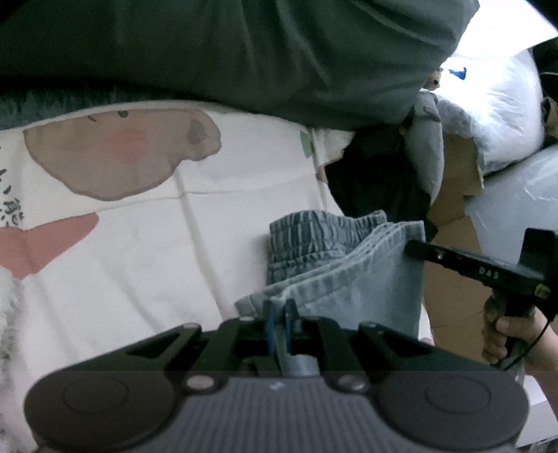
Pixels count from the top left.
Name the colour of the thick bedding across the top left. Dark grey-green
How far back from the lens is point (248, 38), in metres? roughly 0.195 m
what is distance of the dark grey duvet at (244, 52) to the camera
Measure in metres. roughly 0.209 m
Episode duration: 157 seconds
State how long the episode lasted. The episode lasted 157 seconds.
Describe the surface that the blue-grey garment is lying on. It's lying on a white sheet printed with coloured shapes.
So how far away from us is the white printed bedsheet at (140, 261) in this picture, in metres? roughly 0.167 m
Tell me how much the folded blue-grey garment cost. I can't tell its price from the photo.
